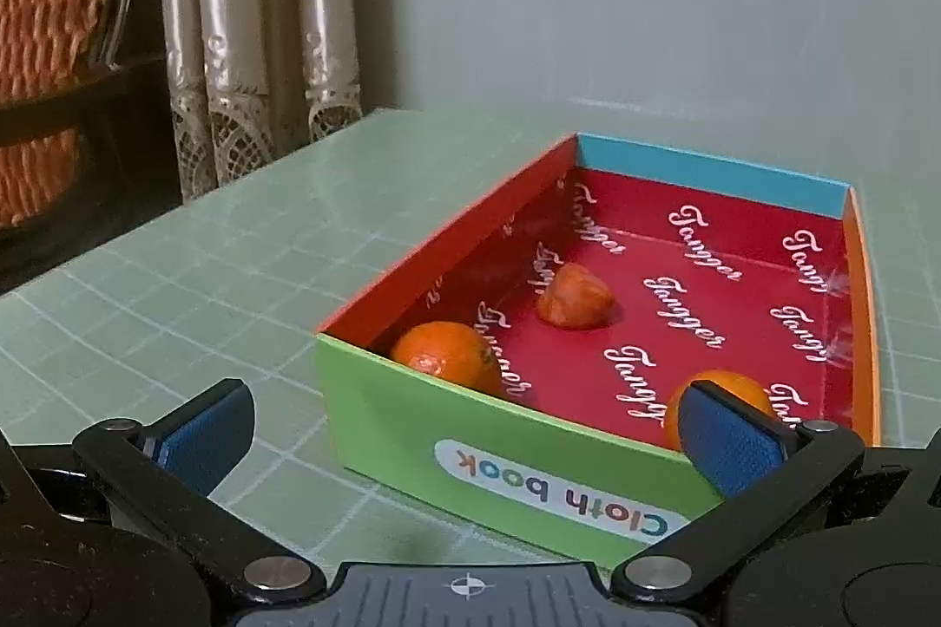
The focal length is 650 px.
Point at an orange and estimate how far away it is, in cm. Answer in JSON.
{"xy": [451, 352], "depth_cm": 21.1}
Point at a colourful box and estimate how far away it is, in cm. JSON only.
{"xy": [731, 266], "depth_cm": 33.7}
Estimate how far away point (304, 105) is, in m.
0.684
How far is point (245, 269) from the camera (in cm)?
34.4
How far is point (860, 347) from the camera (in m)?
0.192
